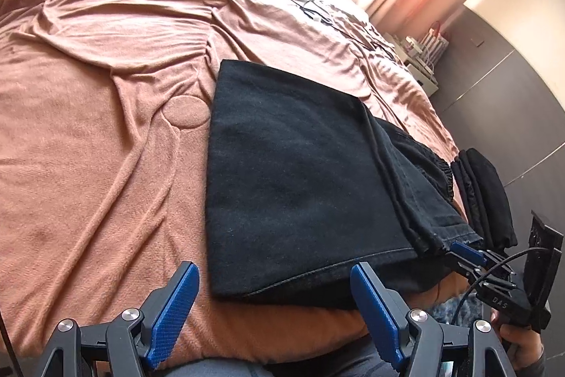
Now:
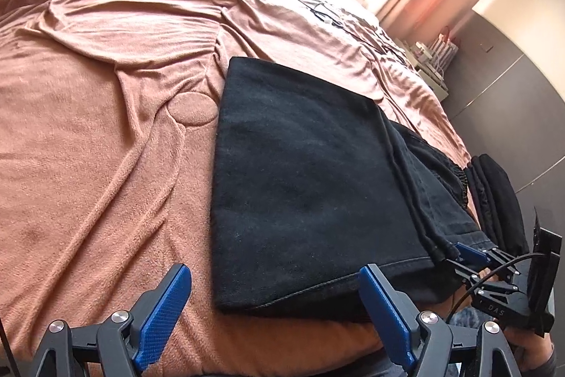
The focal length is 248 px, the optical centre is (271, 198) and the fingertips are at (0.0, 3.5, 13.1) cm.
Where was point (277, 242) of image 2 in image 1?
[266, 236]
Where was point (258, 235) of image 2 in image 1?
[249, 231]
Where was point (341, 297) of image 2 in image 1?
[326, 286]
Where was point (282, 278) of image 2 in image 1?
[271, 268]
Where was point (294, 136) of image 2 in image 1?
[281, 137]
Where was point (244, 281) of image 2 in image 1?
[236, 272]
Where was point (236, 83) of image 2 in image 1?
[227, 86]
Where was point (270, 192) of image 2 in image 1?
[260, 190]
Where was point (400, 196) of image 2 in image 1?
[385, 191]
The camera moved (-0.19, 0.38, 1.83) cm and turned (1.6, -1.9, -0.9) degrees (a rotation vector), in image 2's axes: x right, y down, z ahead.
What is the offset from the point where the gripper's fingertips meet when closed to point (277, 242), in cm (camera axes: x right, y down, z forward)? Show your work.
Same point in image 1: (266, 236)
Lens distortion: small
With the camera's turn undone = (266, 236) rotated by (-1.6, 1.9, 0.9) degrees = (274, 243)
Disparity in x = 274 - 277 = -3 px, too small to triangulate
Estimated depth ≈ 17.8 cm
Right of the camera = (x - centre x) · depth / focal length = (277 - 271) · 17.8 / 248 = 0.4 cm
Down from the camera = (y - centre y) · depth / focal length = (242 - 198) · 17.8 / 248 = 3.2 cm
Offset = (right, down, depth) - fingertips = (0.4, 3.2, 17.8) - (0.0, 3.5, 13.1) = (0.4, -0.3, 4.7) cm
Between the fingers? no
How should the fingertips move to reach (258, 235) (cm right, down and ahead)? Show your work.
Same point in image 1: (249, 231)
Lens distortion: small
With the camera's turn undone = (249, 231) rotated by (-1.6, 1.9, 0.9) degrees = (257, 238)
Disparity in y = 238 - 235 = 3 px, too small to triangulate
Estimated depth ≈ 17.7 cm
Right of the camera = (x - centre x) · depth / focal length = (258 - 271) · 17.7 / 248 = -0.9 cm
Down from the camera = (y - centre y) · depth / focal length = (235 - 198) · 17.7 / 248 = 2.6 cm
Offset = (right, down, depth) - fingertips = (-0.9, 2.6, 17.7) - (0.0, 3.5, 13.1) = (-0.9, -0.9, 4.6) cm
Between the fingers? no
